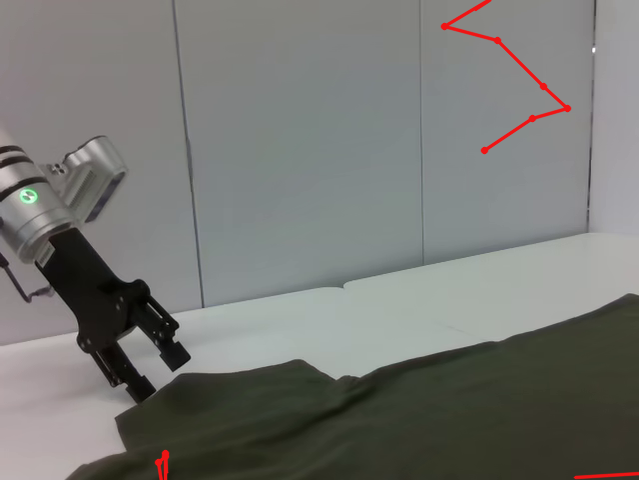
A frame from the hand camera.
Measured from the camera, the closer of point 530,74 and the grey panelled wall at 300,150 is the grey panelled wall at 300,150.
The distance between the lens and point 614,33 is one hundred seven centimetres.
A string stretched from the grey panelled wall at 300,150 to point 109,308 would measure forty-two centimetres.
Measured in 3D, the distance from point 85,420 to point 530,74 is eighty-nine centimetres.
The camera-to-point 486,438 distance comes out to forty-three centimetres.
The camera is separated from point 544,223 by one hundred thirteen centimetres.
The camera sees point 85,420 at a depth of fifty-one centimetres.
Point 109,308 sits fifty-two centimetres from the camera.
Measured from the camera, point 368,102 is ninety centimetres away.
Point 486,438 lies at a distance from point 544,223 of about seventy-eight centimetres.
